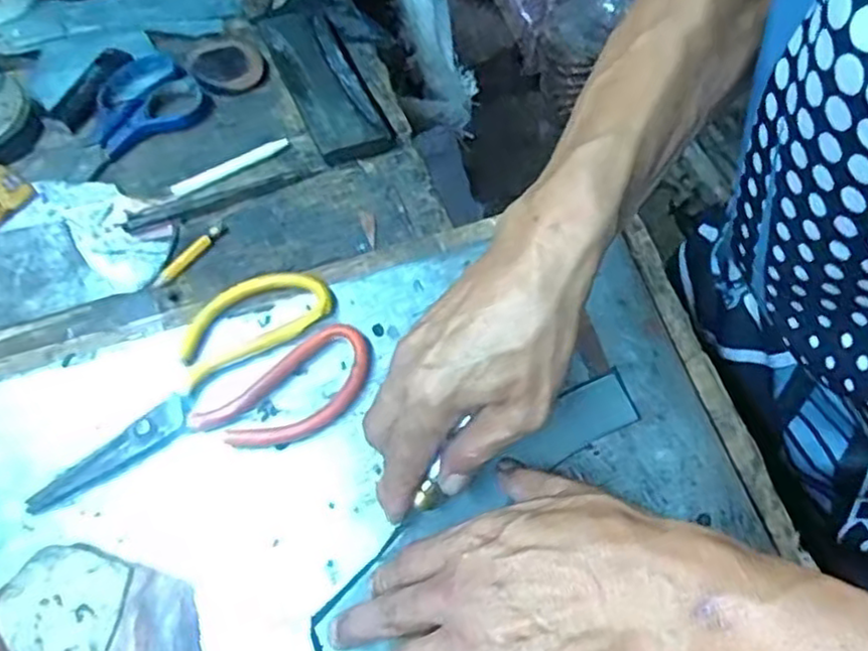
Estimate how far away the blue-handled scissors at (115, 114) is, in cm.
51.1
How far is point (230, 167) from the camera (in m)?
0.50
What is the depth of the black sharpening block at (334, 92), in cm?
54.2
